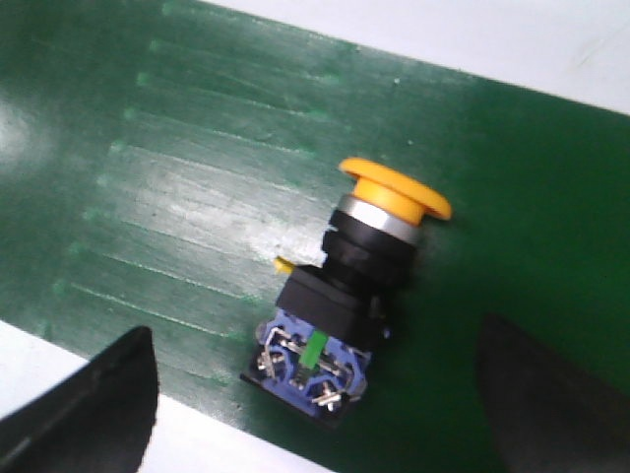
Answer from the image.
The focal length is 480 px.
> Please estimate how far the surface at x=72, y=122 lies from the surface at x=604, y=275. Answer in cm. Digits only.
20.1
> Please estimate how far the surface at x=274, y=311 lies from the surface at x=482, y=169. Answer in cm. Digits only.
8.8
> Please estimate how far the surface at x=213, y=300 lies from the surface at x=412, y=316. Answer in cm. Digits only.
7.2
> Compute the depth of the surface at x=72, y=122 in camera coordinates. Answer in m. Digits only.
0.193
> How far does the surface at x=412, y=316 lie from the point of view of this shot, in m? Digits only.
0.165
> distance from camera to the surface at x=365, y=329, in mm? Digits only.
148
